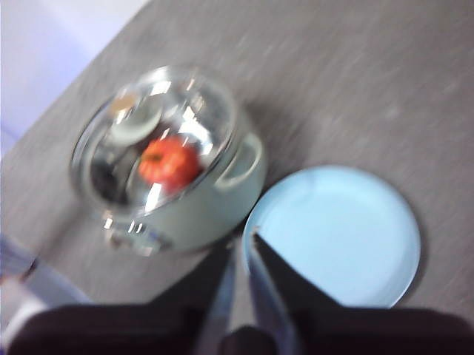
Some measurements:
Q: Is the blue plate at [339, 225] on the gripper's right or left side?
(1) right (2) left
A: 1
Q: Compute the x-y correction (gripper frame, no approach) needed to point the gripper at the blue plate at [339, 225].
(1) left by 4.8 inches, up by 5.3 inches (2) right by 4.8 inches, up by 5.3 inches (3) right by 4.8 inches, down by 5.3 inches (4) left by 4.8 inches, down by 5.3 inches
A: 3
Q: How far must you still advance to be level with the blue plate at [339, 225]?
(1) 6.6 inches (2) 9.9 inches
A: 2
